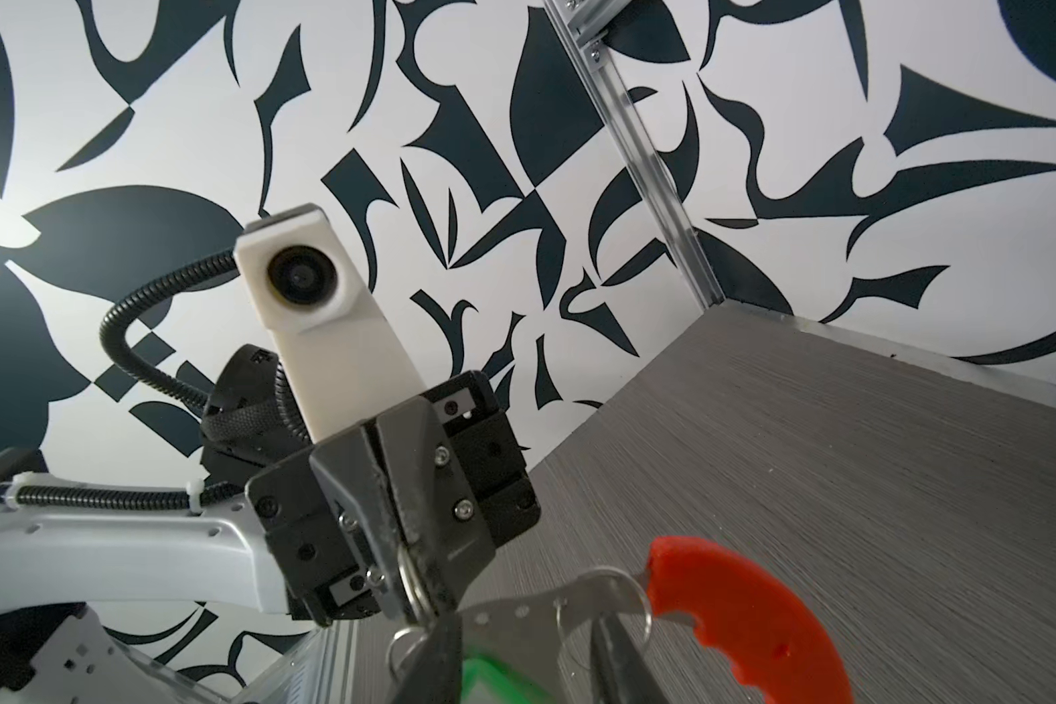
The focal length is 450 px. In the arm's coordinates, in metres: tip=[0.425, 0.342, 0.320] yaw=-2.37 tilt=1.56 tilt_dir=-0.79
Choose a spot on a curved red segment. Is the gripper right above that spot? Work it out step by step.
Curved red segment: at (754, 621)
Going straight down, the gripper lands at: (553, 648)
Gap right in the image ~ 0.039 m
Gap up in the image ~ 0.008 m
Image right, in the arm's axes = (cos(yaw), sin(yaw)) = (cos(-2.37), sin(-2.37)) = (-0.717, -0.697)
Image up, in the arm's axes = (-sin(yaw), cos(yaw)) = (0.697, -0.717)
Move = gap right * image right + gap up * image up = 0.039 * (-0.717, -0.697) + 0.008 * (0.697, -0.717) = (-0.022, -0.033) m
Goal = tip + move = (0.425, 0.342) + (-0.022, -0.033) = (0.403, 0.309) m
Distance to move = sqrt((-0.022)**2 + (-0.033)**2) = 0.040 m
Lined up (within 0.02 m)? 0.040 >= 0.02, so no
